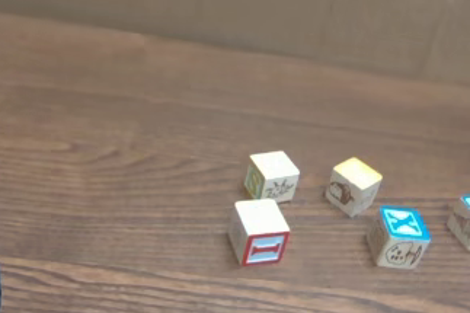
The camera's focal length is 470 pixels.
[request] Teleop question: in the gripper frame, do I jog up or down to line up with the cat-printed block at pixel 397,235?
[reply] Down
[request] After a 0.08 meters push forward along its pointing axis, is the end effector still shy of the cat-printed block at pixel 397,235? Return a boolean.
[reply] True
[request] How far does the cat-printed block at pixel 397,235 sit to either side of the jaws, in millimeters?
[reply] Right 109 millimeters
